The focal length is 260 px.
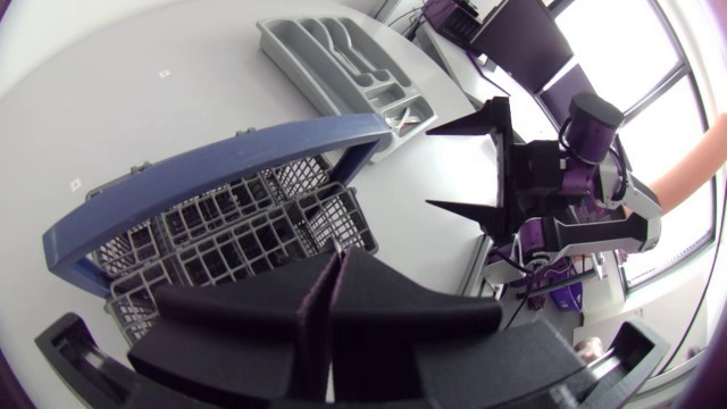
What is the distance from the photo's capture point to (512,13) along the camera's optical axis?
80.1 cm

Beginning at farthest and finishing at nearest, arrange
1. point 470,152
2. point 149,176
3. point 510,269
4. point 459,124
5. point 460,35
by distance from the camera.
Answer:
1. point 460,35
2. point 470,152
3. point 510,269
4. point 459,124
5. point 149,176

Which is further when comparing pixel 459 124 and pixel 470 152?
pixel 470 152

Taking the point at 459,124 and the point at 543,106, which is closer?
the point at 459,124

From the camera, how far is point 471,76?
40.09 inches

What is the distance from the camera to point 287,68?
421mm

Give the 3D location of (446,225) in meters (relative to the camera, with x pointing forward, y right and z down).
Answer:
(0.462, 0.178, 0.076)

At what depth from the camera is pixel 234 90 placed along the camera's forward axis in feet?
1.223

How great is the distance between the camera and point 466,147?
64.0 centimetres

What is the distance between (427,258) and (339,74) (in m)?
0.363

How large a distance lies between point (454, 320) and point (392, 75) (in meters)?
0.563

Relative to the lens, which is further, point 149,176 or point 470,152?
point 470,152

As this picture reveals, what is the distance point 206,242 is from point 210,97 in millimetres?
285

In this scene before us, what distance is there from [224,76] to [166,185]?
38.6cm

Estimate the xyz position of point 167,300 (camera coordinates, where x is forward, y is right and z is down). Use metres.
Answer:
(0.037, -0.036, 0.022)

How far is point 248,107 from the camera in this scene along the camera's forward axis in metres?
0.372

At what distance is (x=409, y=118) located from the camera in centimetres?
55.7

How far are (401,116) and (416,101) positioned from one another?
0.072m

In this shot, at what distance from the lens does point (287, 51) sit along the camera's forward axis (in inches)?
15.50

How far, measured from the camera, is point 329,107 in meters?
0.393

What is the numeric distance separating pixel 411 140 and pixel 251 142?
467mm

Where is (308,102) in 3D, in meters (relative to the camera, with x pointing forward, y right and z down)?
(0.435, -0.079, -0.146)

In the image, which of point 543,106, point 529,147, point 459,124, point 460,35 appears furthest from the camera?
point 543,106
